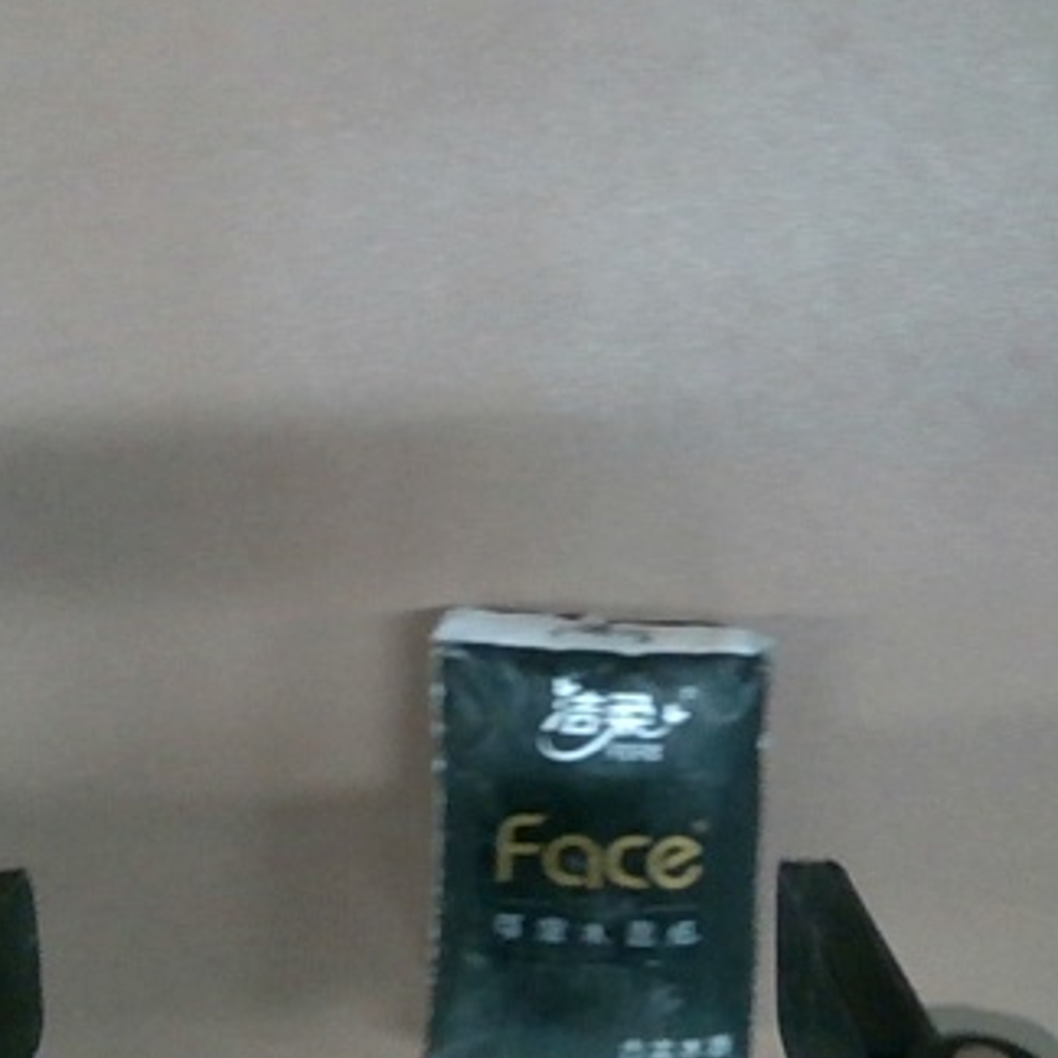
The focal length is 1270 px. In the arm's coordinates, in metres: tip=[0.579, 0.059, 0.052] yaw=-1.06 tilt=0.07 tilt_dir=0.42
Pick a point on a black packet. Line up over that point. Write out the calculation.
Black packet: pixel (595, 742)
Where the gripper would land: (423, 760)
Error right in the image ≈ 0.027 m
Error up in the image ≈ 0.010 m
Image right, in the arm's axes = (cos(yaw), sin(yaw)) = (cos(-1.06), sin(-1.06)) = (0.489, -0.872)
Image up, in the arm's axes = (-sin(yaw), cos(yaw)) = (0.872, 0.489)
Move = error right · image right + error up · image up = 0.027 · (0.489, -0.872) + 0.010 · (0.872, 0.489) = (0.022, -0.019) m
Goal = tip + move = (0.579, 0.059) + (0.022, -0.019) = (0.601, 0.040) m
Length of the move = √(0.022² + (-0.019)²) = 0.029 m
Lined up before the move (within 0.02 m)? 0.029 ≥ 0.02, so no
